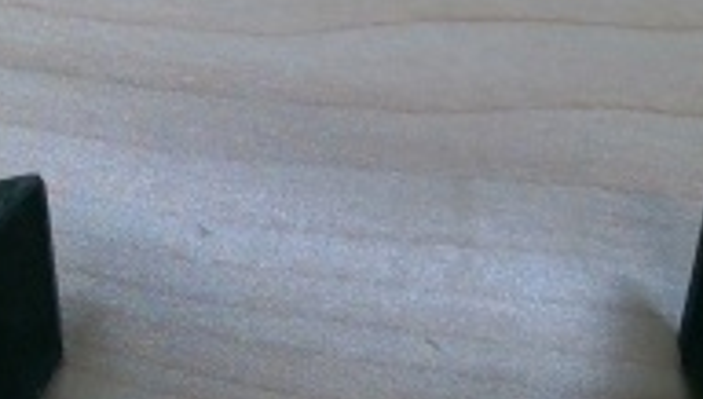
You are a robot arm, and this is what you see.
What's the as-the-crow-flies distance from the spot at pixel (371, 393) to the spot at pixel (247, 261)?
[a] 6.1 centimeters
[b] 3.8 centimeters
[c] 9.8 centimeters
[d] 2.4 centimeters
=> [d] 2.4 centimeters
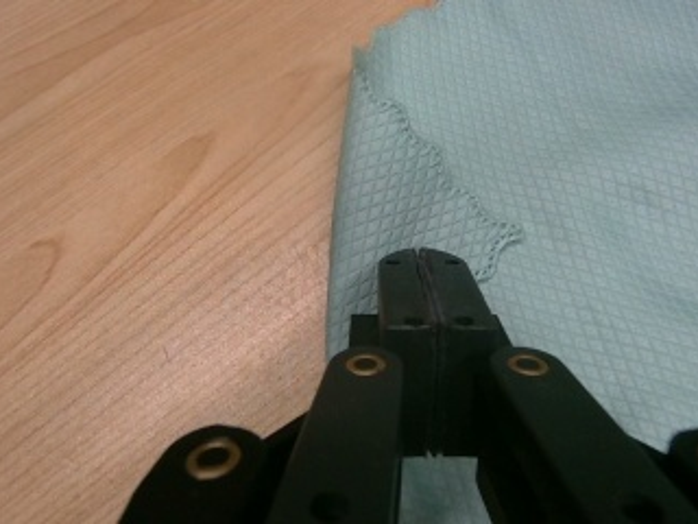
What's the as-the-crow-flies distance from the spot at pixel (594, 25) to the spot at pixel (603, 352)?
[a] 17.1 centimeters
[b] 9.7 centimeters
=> [b] 9.7 centimeters
